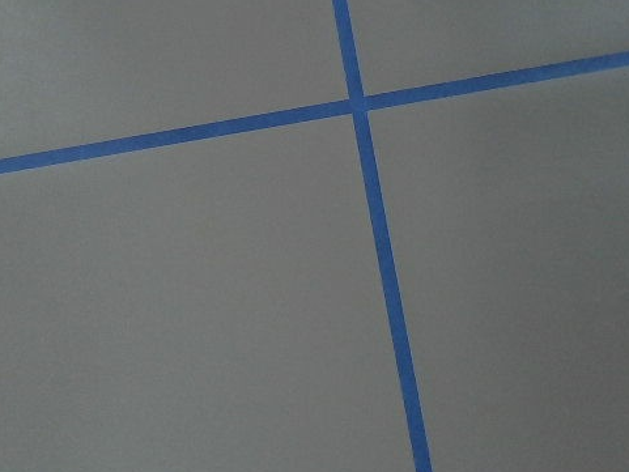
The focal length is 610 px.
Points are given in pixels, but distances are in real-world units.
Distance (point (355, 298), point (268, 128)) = 5.0 inches
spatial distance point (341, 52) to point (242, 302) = 7.1 inches
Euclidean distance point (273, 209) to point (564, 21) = 9.1 inches
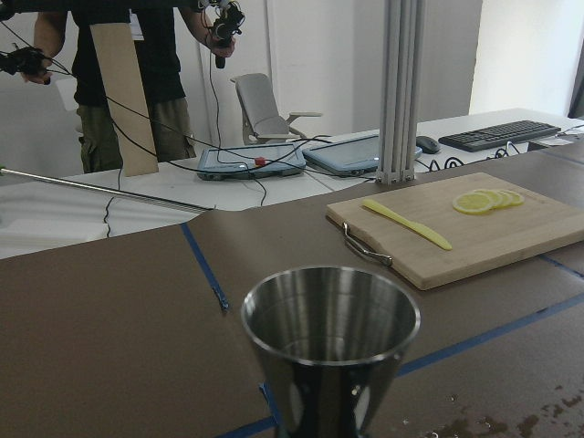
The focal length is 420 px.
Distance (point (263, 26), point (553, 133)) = 67.6 inches
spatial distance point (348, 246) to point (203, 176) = 26.1 inches
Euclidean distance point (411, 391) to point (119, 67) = 41.4 inches
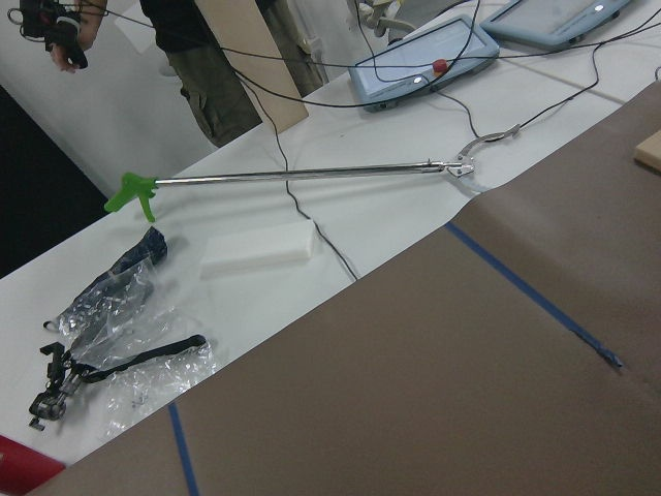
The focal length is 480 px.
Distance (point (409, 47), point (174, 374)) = 33.4 inches
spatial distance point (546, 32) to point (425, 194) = 17.7 inches
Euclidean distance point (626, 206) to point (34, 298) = 42.3 inches
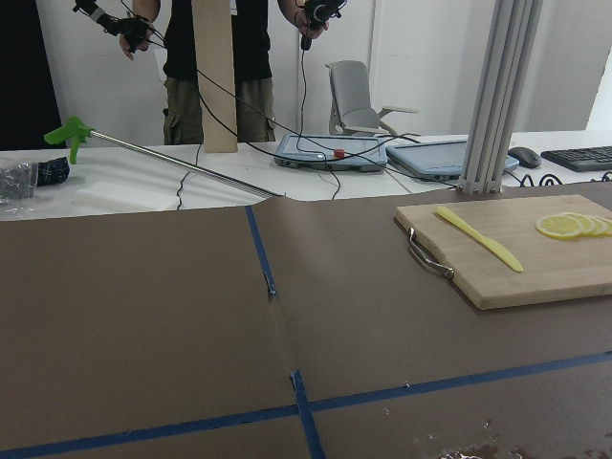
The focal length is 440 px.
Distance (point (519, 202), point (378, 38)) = 83.2 inches
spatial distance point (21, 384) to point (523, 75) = 28.9 inches
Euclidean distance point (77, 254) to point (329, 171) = 28.0 inches
